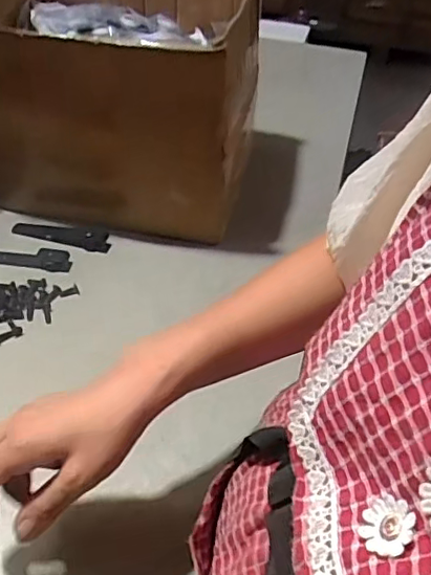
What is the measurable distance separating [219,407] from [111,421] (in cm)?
20.0

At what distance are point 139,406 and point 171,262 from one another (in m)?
0.34

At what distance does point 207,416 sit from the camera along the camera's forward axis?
0.57 m

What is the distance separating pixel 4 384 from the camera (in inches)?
23.42

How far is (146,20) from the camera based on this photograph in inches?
31.95

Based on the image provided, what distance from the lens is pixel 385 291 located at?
28.3cm

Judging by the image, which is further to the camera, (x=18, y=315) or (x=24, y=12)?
(x=24, y=12)

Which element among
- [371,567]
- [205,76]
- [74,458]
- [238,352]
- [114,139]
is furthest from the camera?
[114,139]

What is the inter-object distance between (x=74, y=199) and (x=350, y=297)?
0.55 metres

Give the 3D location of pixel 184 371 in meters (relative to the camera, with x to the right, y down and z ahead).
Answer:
(-0.022, 0.058, 0.418)

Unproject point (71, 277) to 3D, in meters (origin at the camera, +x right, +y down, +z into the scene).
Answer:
(-0.167, -0.012, 0.700)

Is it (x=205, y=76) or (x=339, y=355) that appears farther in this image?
(x=205, y=76)

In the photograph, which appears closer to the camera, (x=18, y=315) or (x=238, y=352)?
(x=238, y=352)

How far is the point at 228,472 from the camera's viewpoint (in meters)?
0.43

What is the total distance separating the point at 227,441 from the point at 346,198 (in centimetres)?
26.1

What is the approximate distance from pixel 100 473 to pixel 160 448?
0.16m

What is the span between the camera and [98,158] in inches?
28.37

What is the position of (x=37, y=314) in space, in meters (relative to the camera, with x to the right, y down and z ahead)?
(-0.197, 0.030, 0.661)

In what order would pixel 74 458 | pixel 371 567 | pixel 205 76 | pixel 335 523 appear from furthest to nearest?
pixel 205 76 → pixel 74 458 → pixel 335 523 → pixel 371 567

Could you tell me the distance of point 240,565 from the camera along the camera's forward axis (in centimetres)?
36.1

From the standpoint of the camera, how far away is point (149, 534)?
1.636 ft

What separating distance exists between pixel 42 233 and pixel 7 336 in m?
0.18

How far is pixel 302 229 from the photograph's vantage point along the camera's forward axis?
0.79 m
